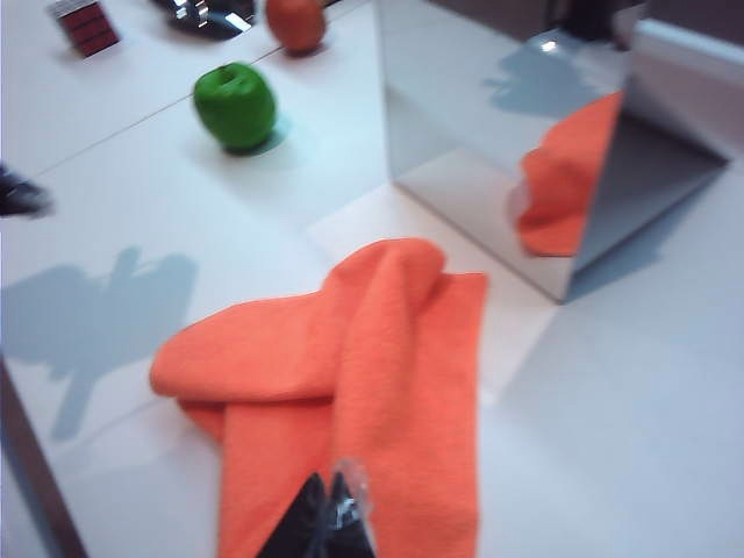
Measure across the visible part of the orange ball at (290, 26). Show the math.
Actual span ≈ 6.5 cm
Opposite edges: (269, 26), (324, 26)
Span in the image = 324 - 269 = 55 px
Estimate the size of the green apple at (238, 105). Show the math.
Actual span ≈ 7.0 cm
Opposite edges: (204, 123), (269, 90)
Span in the image = √((269 - 204)² + (123 - 90)²) = 73 px
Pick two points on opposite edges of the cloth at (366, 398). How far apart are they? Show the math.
Actual span ≈ 18.9 cm
Opposite edges: (178, 398), (474, 398)
Span in the image = 474 - 178 = 296 px
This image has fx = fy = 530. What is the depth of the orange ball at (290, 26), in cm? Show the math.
Distance = focal length × actual span / span in the image = 530 × 6.5 / 55 = 62.6 cm
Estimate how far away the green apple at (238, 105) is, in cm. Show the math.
Distance = focal length × actual span / span in the image = 530 × 7.0 / 73 = 50.8 cm
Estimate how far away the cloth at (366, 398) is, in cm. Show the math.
Distance = focal length × actual span / span in the image = 530 × 18.9 / 296 = 33.8 cm
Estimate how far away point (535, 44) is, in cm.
27.1
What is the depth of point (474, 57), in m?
0.309
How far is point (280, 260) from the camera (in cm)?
44.5
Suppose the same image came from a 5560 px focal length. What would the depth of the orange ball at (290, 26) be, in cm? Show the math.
Distance = focal length × actual span / span in the image = 5560 × 6.5 / 55 = 657.1 cm
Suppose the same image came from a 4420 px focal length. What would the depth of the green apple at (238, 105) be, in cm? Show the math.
Distance = focal length × actual span / span in the image = 4420 × 7.0 / 73 = 423.8 cm
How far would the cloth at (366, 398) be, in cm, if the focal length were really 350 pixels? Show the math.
Distance = focal length × actual span / span in the image = 350 × 18.9 / 296 = 22.3 cm
